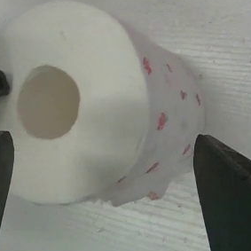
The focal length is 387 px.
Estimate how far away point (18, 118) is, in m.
0.208
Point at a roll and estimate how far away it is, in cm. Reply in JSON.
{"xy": [100, 143], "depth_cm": 18.4}
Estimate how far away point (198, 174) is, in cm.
14.2
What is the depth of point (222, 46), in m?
0.276
